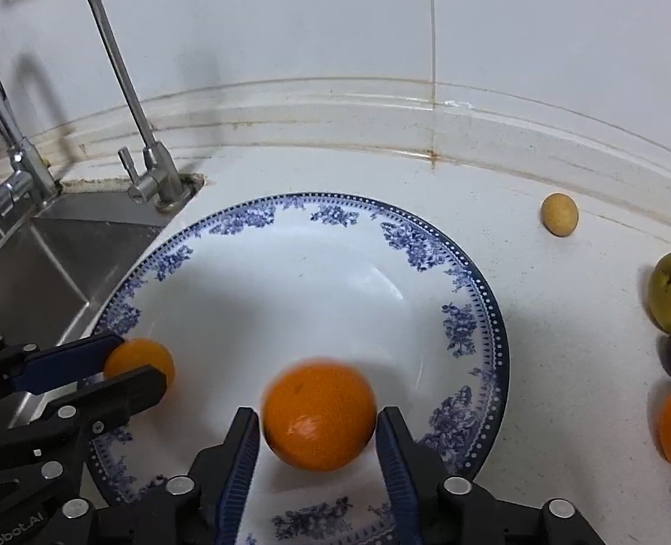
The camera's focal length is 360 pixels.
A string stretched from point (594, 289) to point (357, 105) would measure 22.3 cm.
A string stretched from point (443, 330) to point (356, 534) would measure 9.7 cm.
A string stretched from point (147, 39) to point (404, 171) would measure 29.4 cm.
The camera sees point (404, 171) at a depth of 27.5 cm.
